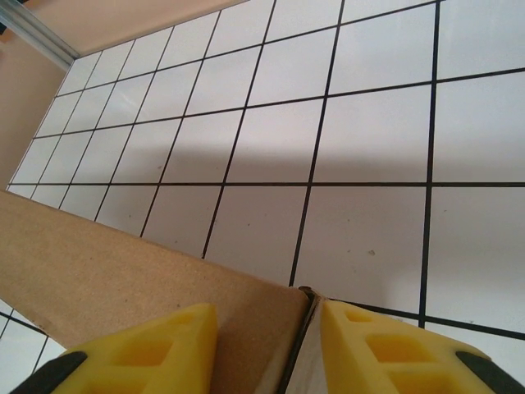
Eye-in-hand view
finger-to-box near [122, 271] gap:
80 millimetres
